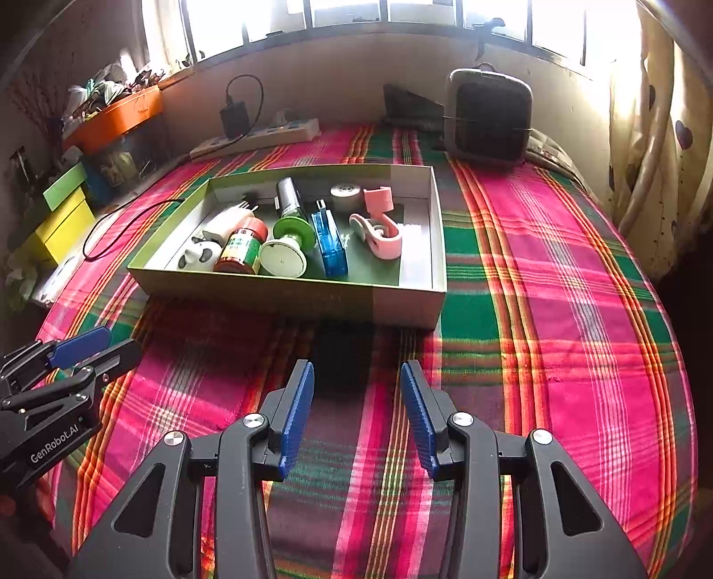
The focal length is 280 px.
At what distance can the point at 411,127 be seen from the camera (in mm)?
414

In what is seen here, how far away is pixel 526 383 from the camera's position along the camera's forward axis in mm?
128

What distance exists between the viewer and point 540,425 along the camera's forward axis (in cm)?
11.2

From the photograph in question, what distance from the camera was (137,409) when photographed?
131 mm

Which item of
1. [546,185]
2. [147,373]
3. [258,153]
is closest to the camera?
[147,373]

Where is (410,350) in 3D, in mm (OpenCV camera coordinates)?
(31, 29, 151)

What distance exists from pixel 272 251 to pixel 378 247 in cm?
7.2

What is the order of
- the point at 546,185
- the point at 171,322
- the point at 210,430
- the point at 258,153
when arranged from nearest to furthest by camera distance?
1. the point at 210,430
2. the point at 171,322
3. the point at 546,185
4. the point at 258,153

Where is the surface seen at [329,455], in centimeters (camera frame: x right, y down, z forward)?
(-1.2, 7.6, 11.8)

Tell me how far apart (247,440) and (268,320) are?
0.361ft

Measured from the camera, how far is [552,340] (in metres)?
0.142

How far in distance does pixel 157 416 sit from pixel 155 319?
86 millimetres

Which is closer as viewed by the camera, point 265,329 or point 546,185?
point 265,329

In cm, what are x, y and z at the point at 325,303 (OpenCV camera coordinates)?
(-1.6, 0.2, 15.3)

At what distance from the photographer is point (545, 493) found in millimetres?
42

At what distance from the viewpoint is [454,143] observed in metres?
0.298

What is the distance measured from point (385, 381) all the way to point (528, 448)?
0.284 feet

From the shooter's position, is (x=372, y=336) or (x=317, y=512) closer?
(x=317, y=512)

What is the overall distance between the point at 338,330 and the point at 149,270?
0.148m

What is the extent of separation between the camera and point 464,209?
0.780ft

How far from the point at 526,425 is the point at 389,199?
18.1cm

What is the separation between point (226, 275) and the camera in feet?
0.488

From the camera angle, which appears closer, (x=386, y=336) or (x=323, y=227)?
(x=386, y=336)
